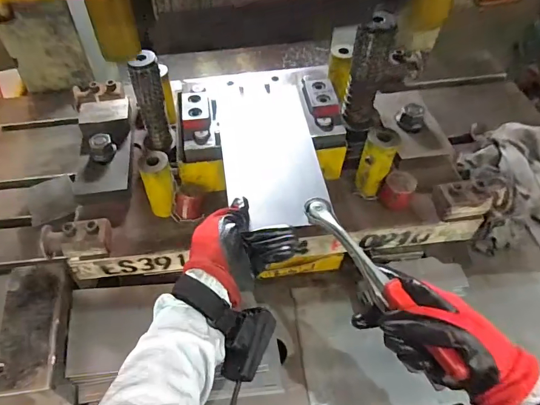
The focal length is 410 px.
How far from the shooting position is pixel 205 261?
0.39m

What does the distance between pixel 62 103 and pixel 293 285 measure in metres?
0.71

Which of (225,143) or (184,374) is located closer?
(184,374)

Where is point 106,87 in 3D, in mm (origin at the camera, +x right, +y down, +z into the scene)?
(-294, -208, 719)

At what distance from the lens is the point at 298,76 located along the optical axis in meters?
0.65

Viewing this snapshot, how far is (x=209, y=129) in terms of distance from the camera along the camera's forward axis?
22.52 inches

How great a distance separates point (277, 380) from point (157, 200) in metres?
0.30

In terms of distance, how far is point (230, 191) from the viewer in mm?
506

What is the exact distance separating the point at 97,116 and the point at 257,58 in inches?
35.55

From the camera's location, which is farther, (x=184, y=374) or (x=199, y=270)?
(x=199, y=270)

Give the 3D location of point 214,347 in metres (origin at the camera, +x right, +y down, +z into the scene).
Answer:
(-0.049, 0.126, 0.352)

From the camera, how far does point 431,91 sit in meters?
0.99

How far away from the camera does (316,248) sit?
59.4cm

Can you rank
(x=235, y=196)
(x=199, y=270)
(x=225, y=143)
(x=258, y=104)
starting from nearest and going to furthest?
(x=199, y=270) < (x=235, y=196) < (x=225, y=143) < (x=258, y=104)

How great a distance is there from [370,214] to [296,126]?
164 mm

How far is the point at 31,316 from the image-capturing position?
0.48 meters

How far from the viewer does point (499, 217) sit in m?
0.74

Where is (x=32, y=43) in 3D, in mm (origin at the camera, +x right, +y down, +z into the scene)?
(-548, -366, 902)

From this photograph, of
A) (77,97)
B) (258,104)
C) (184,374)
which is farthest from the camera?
(77,97)

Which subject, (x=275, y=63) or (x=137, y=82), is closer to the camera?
(x=137, y=82)

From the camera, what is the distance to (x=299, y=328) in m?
0.63

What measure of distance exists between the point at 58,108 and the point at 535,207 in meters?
0.99

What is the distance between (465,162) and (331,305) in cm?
39.8
